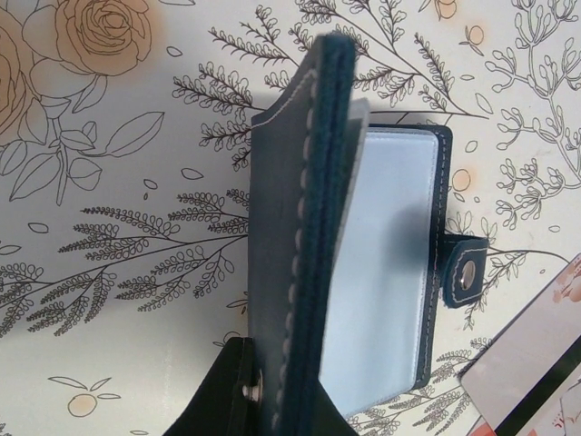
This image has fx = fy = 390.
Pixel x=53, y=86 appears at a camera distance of 10 cm.
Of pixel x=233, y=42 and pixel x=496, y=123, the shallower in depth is pixel x=233, y=42.
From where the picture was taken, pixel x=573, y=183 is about 19 cm away.
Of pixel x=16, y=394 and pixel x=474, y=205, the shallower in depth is pixel x=16, y=394.
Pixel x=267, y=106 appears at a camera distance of 13 cm.
